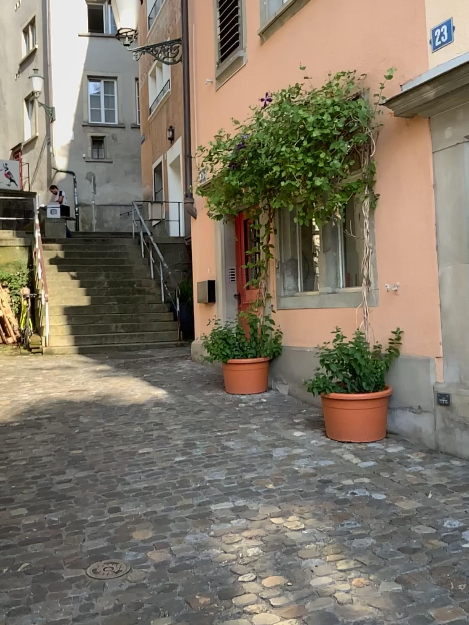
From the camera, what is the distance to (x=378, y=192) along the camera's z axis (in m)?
4.99

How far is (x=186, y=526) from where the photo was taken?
3.36 m

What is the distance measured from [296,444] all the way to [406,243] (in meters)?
1.63

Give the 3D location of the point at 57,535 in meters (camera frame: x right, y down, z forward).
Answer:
(-0.86, 1.09, 3.27)

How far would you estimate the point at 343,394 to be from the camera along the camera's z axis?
4743mm

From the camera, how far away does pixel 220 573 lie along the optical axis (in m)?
2.83

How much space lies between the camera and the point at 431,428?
4.60m

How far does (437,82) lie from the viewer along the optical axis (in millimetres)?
4216

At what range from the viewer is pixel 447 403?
4519 millimetres

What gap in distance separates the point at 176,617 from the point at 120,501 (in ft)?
4.34

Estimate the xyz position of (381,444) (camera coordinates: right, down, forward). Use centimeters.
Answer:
(103, 93, 477)

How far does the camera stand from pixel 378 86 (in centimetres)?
487

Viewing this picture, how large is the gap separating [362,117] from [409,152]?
0.45m

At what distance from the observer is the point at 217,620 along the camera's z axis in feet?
8.06

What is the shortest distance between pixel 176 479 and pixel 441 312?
205cm

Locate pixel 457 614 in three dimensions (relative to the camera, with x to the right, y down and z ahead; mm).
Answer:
(803, 1091, 2468)

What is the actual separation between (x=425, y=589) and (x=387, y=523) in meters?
0.67
